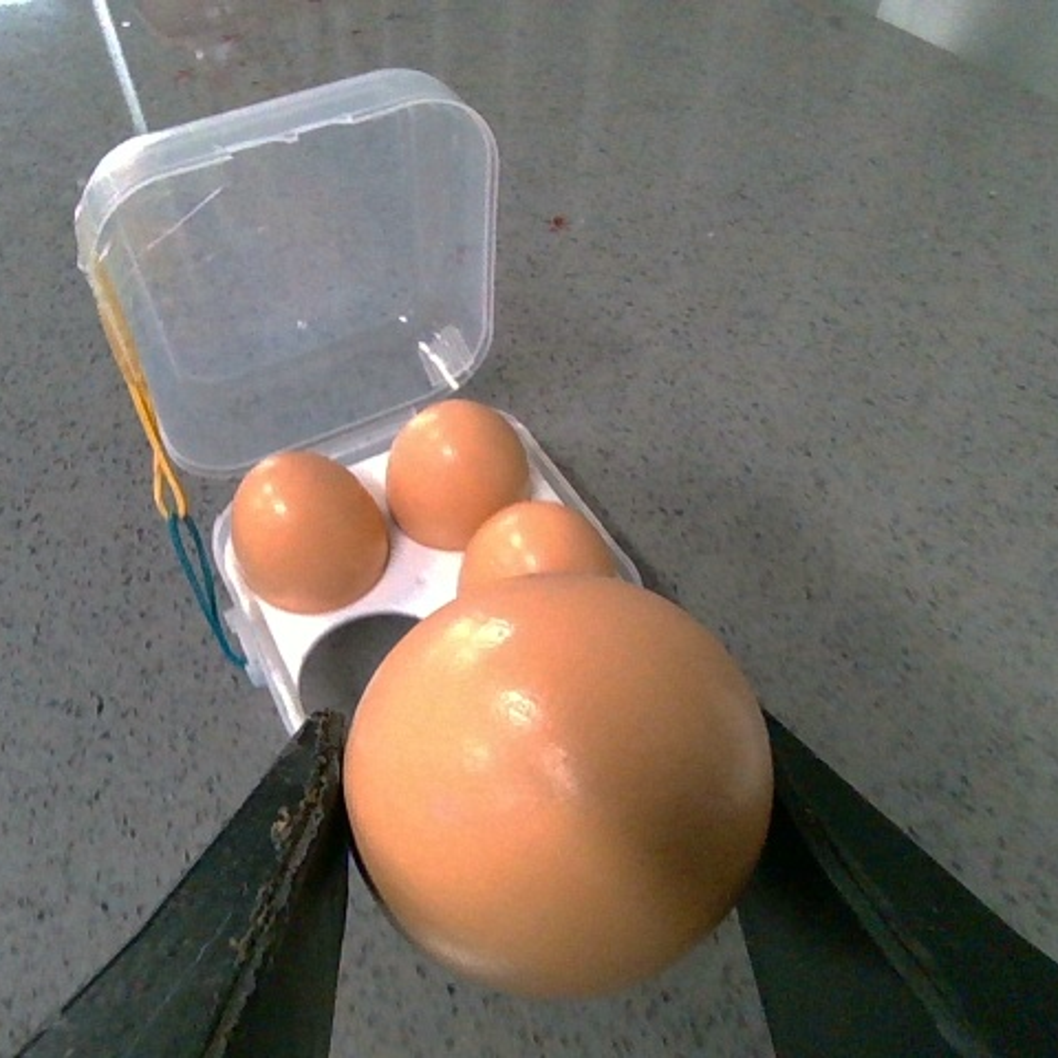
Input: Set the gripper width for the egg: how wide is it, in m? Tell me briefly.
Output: I'd put it at 0.04 m.
